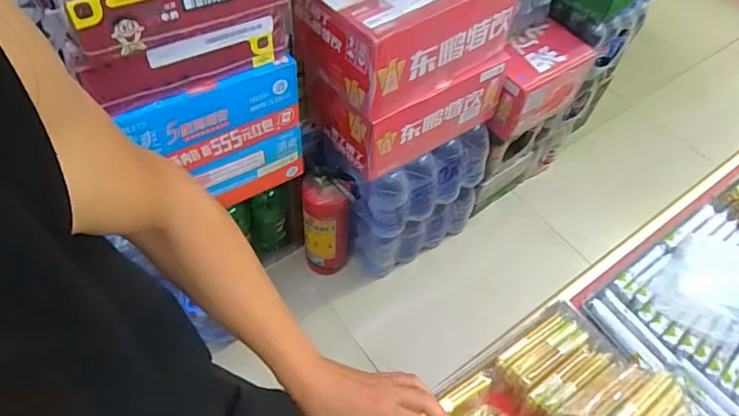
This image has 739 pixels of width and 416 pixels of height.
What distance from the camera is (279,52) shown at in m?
0.882

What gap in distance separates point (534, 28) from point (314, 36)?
64.1 cm

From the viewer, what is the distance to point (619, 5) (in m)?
1.195

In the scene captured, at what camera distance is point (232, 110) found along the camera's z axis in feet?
2.883

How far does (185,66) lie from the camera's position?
0.780 meters

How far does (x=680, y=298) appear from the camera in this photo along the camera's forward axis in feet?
1.956

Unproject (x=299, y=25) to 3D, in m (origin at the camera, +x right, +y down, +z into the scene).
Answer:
(-0.149, -0.389, 1.030)

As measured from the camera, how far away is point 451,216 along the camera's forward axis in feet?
5.053

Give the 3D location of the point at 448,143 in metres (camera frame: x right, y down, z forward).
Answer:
(0.213, -0.172, 1.299)

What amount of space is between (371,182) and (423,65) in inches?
12.91

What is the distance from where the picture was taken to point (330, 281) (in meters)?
1.542

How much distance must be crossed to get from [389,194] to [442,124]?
0.727 ft

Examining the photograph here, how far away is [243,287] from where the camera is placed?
40.7 centimetres

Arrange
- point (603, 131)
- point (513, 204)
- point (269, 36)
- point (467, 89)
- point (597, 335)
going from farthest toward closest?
point (603, 131) > point (513, 204) > point (467, 89) > point (269, 36) > point (597, 335)

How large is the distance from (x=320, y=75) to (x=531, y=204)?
3.501 feet

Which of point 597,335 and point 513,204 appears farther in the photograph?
point 513,204

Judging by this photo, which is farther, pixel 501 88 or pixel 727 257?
pixel 501 88

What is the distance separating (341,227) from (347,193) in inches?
4.49

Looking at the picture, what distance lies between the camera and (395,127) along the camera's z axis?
41.41 inches

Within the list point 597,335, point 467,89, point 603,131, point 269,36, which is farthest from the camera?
point 603,131

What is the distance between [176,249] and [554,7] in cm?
125.2

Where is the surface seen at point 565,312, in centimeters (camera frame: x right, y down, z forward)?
(24.4, 13.0, 60.1)

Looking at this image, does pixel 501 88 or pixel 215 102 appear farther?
pixel 501 88
